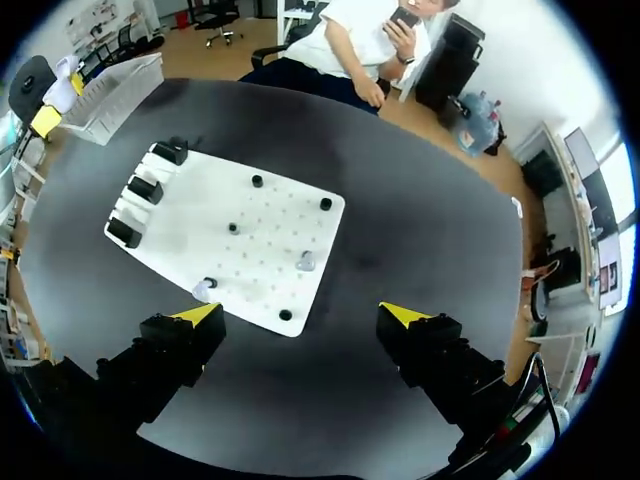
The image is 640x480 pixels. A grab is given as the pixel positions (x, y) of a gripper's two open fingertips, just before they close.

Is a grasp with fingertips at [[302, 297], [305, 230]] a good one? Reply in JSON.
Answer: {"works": true}

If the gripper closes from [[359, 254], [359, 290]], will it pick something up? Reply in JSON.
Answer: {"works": false, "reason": "misses"}

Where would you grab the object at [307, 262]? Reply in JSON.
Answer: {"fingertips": [[285, 260], [322, 264]]}

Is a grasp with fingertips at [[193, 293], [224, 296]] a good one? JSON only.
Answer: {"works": true}

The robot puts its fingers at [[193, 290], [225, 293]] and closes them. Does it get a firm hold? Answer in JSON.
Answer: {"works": true}

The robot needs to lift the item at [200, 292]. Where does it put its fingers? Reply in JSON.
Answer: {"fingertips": [[186, 286], [233, 296]]}

